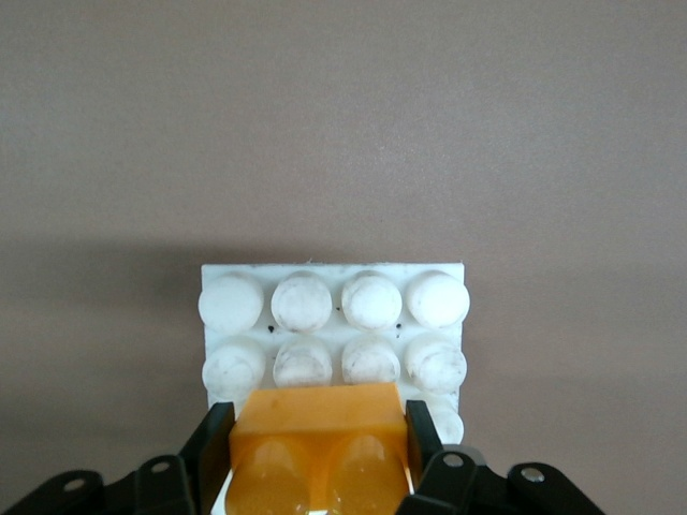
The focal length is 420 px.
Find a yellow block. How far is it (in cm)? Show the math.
Pixel: (319, 443)
Endpoints: (230, 449), (408, 449)
Size in the image = 408 − 230 = 178 px
Actual size ≈ 5.9 cm
Distance = focal length × actual size / size in the image = 420 × 5.9 / 178 = 13.9 cm
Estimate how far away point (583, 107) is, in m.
0.208
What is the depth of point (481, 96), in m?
0.203
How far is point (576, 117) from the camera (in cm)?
20.8
